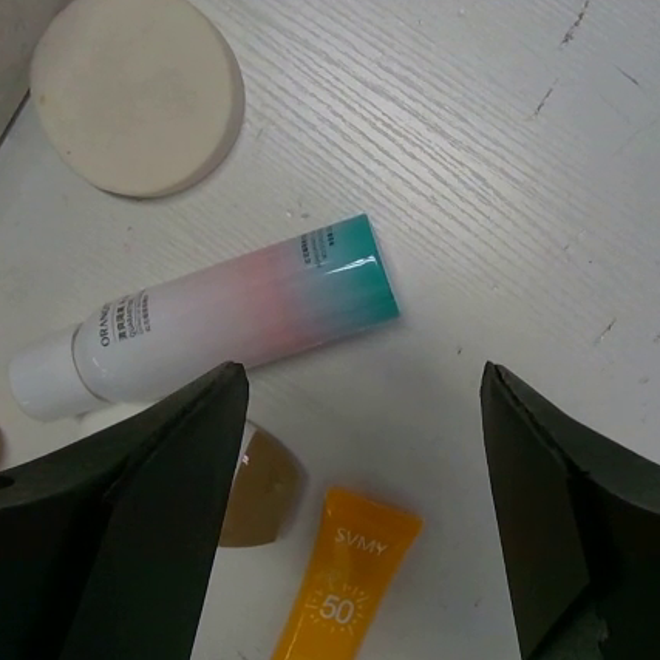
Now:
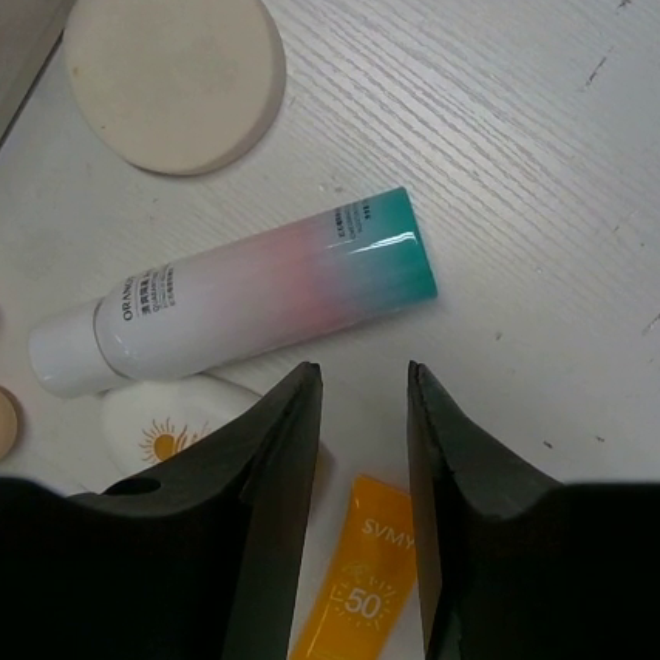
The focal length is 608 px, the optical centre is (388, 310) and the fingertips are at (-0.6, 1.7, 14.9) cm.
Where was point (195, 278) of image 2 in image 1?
[170, 304]
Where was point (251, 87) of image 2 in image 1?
[211, 114]
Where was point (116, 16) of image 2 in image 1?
[85, 52]
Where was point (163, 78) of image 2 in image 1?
[130, 109]
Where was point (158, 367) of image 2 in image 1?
[134, 389]
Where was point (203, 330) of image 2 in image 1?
[177, 353]
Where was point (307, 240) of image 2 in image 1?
[276, 265]
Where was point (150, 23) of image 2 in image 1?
[117, 57]
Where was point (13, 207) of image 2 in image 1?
out of view
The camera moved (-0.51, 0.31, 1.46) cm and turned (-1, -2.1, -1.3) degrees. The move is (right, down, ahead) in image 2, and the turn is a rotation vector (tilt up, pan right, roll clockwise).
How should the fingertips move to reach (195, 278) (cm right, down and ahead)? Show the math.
Match in image 1: (170, 304)
Lens distortion: small, but there's too little parallax to triangulate reliably
Depth ≈ 22.1 cm
Right of the camera = (x − centre x) × depth / focal length = (195 − 388) × 22.1 / 608 = -7.0 cm
Down from the camera = (y − centre y) × depth / focal length = (278 − 310) × 22.1 / 608 = -1.2 cm
Offset = (right, down, depth) − fingertips = (-7.0, -1.2, 22.1) − (-0.6, 1.7, 14.9) = (-6.4, -2.9, 7.2) cm
If I closed now, would that point be between the fingertips? no
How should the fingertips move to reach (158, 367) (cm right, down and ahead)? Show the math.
Match in image 1: (134, 389)
Lens distortion: small
Corrected for the turn = (134, 389) rotated by (1, 2.1, 1.3) degrees = (159, 372)
Shift in y = 372 − 367 = 5 px, too small to triangulate
Depth ≈ 22.9 cm
Right of the camera = (x − centre x) × depth / focal length = (158 − 388) × 22.9 / 608 = -8.7 cm
Down from the camera = (y − centre y) × depth / focal length = (367 − 310) × 22.9 / 608 = 2.1 cm
Offset = (right, down, depth) − fingertips = (-8.7, 2.1, 22.9) − (-0.6, 1.7, 14.9) = (-8.1, 0.4, 8.0) cm
If I closed now, would that point be between the fingertips? no
